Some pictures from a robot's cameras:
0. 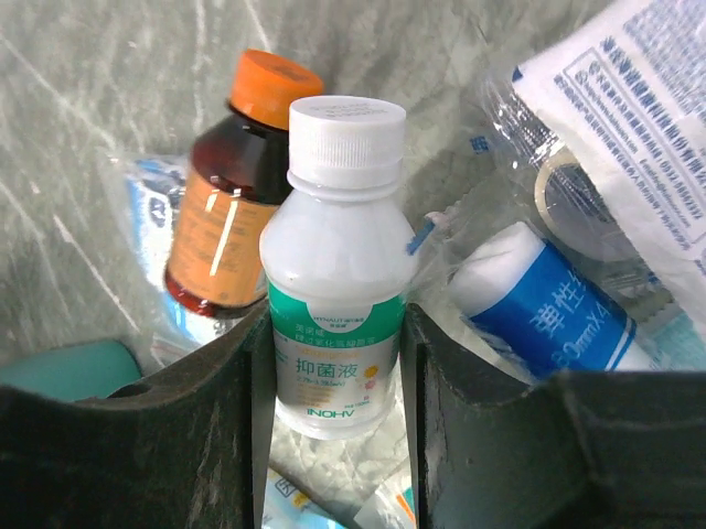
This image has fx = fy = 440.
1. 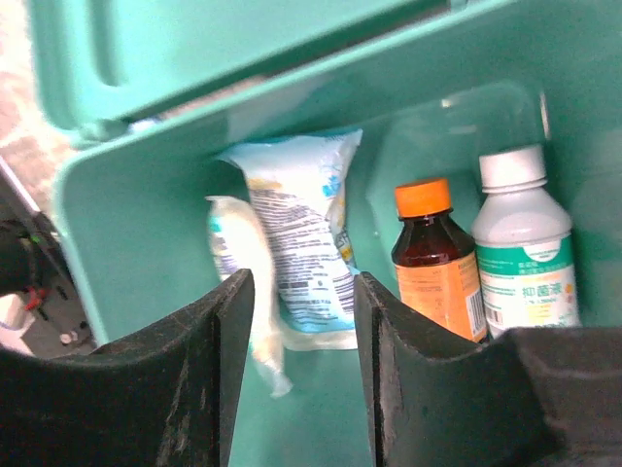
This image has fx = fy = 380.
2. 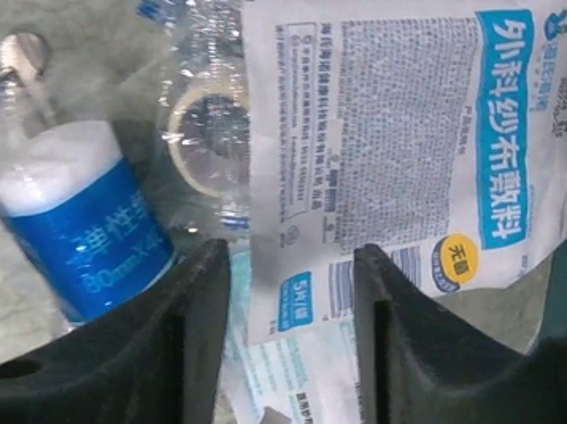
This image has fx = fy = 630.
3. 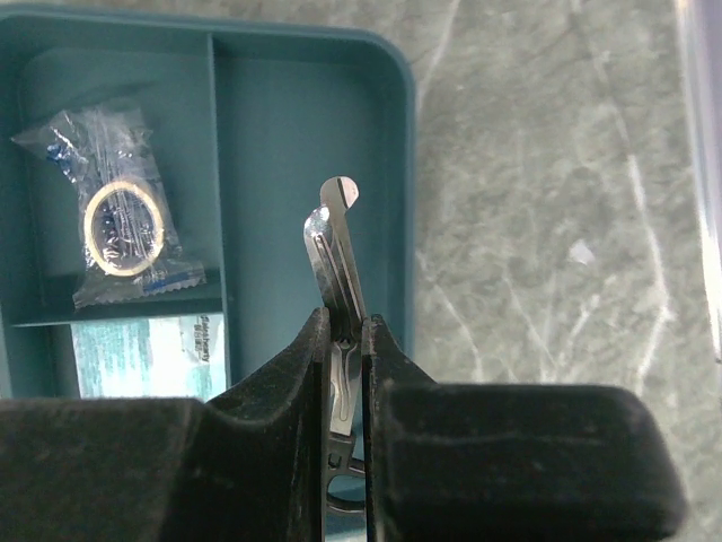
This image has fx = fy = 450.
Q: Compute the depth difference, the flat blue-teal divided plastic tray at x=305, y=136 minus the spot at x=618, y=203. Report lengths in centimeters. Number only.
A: -4.6
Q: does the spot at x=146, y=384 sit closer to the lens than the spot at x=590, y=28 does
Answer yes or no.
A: yes
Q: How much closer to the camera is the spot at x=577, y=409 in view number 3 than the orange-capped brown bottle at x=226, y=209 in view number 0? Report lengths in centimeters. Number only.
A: 11.7
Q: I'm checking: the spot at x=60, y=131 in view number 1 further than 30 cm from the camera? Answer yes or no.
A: no
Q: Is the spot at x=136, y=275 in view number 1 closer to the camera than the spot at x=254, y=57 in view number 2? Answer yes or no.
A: no
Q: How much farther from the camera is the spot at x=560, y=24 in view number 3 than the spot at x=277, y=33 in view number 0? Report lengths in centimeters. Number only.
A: 5.2
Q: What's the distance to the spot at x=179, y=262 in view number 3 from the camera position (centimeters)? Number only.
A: 18.2
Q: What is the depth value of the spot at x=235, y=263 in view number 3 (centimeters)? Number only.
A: 19.5
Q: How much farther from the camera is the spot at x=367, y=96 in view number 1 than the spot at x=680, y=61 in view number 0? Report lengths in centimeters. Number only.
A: 8.4
